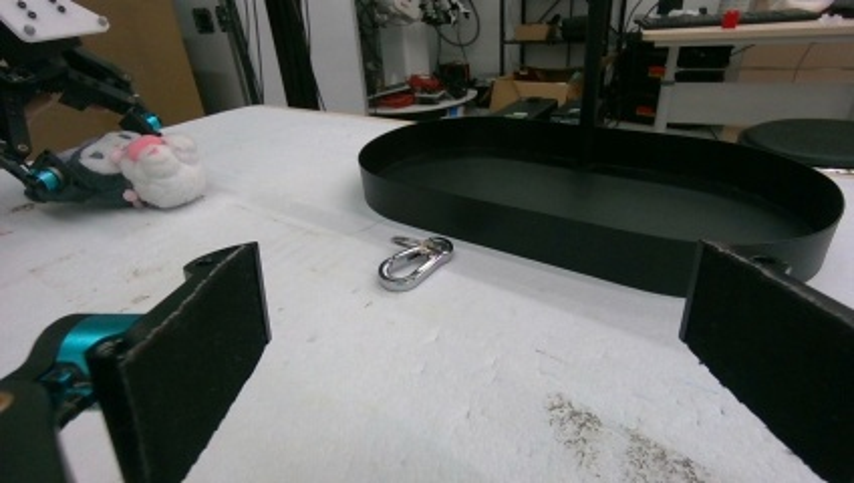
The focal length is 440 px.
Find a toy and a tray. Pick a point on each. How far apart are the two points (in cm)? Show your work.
Toy: pixel (152, 168), depth ≈ 31.7 cm
Tray: pixel (605, 262), depth ≈ 21.3 cm
Gap in the image plane ≈ 29.4 cm
Depth gap = 31.7 − 21.3 = 10.4 cm
Total distance = √(gap in the image plane² + depth gap²) = √(29.4² + 10.4²) = 31.2 cm
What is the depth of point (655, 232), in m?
0.25
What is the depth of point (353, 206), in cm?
32.0
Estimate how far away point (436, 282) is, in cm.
22.7
